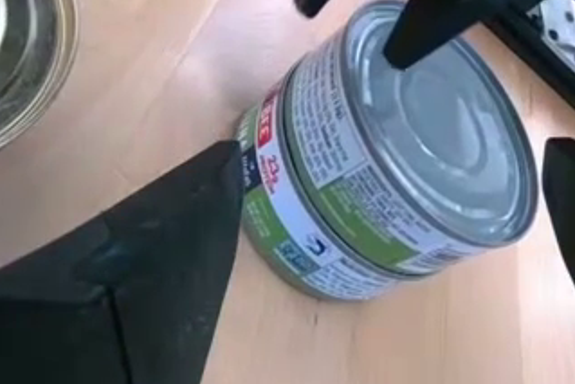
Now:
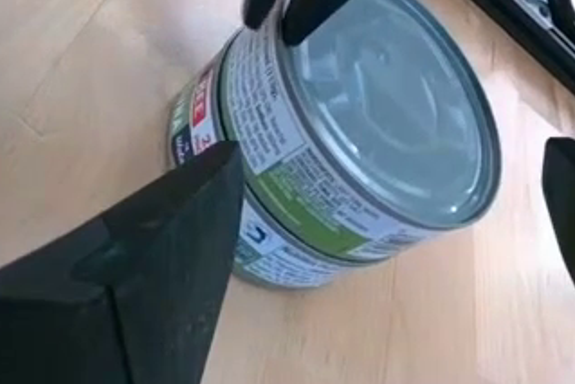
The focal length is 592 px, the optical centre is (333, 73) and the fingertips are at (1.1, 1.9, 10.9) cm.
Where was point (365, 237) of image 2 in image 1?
[414, 249]
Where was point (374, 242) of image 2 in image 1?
[422, 255]
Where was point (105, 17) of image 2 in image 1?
[184, 73]
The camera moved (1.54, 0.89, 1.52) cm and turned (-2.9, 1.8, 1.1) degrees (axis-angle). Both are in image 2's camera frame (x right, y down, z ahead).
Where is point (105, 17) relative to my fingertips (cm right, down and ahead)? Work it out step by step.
Match in image 1: (184, 73)
Lens distortion: small
Corrected for the turn = (184, 73) rotated by (2.9, -1.8, -1.1) degrees = (164, 46)
Shift in x = 164 - 105 = 59 px
Pixels from centre = 164 - 333 = -169 px
Depth = (focal length × move right - pixels from centre × move ahead) / shift = (592 × 1.54 - (-169) × 1.52) / 59 = (911.68 - (-256.88)) / 59 = 1168.56 / 59 = 19.8 cm
Right of the camera = (x - centre x) × depth / focal length = (105 - 333) × 19.8 / 592 = -7.6 cm
Down from the camera = (y - centre y) × depth / focal length = (17 - 73) × 19.8 / 592 = -1.9 cm
From the fingertips = (right, down, depth) - fingertips = (-7.6, -1.9, 19.8) - (1.1, 1.9, 10.9) = (-8.7, -3.8, 8.9) cm
Would the fingertips close on that exact spot? no
